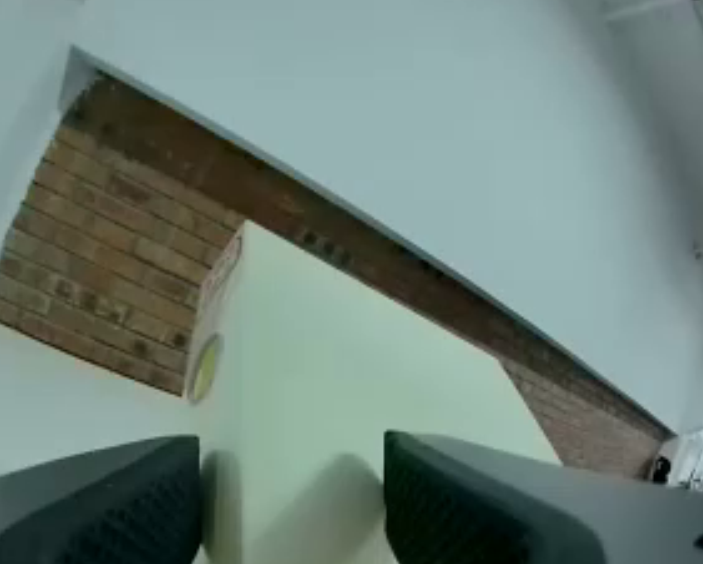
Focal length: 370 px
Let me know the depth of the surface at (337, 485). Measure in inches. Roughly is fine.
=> Approximately 4 in.
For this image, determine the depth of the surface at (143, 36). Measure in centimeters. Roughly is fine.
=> Approximately 66 cm.
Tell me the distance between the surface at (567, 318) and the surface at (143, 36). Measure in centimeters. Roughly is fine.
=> Approximately 185 cm.
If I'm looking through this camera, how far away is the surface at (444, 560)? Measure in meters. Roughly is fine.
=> Approximately 0.07 m.
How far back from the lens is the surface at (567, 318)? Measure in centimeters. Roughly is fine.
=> Approximately 162 cm.
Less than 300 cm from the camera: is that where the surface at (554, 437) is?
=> Yes.
